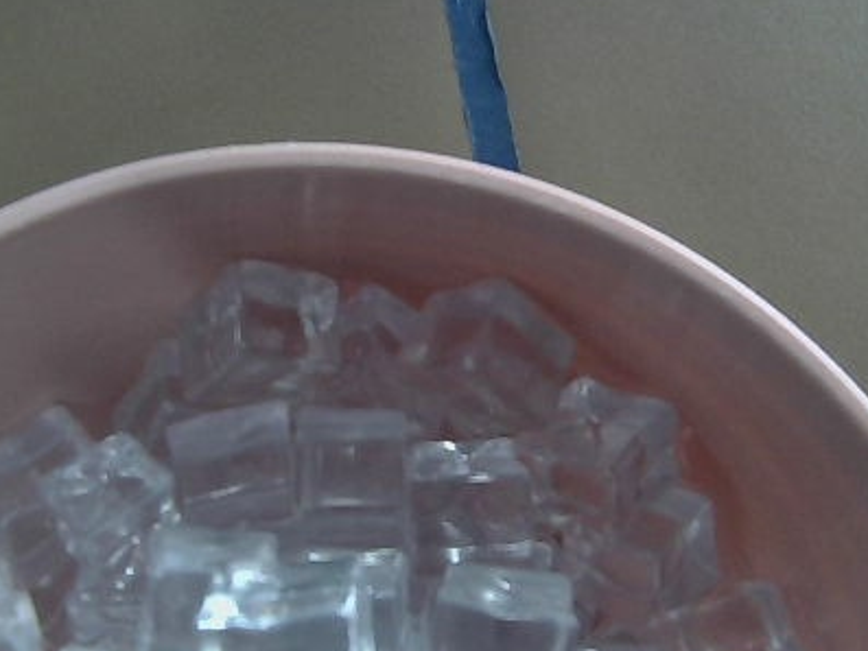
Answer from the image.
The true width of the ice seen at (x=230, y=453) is 0.021 meters.
